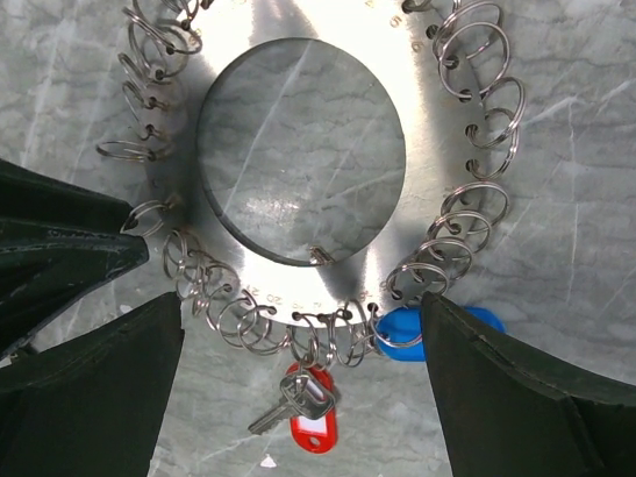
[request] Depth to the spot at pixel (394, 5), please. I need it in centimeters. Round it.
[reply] Approximately 15 cm
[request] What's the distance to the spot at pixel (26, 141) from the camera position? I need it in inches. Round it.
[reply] Approximately 9 in
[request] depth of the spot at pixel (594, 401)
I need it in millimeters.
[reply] Approximately 62 mm
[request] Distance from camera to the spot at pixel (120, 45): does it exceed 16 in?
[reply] No
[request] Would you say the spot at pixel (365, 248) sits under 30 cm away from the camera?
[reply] Yes
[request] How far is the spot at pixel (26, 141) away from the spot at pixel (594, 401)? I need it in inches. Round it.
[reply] Approximately 10 in
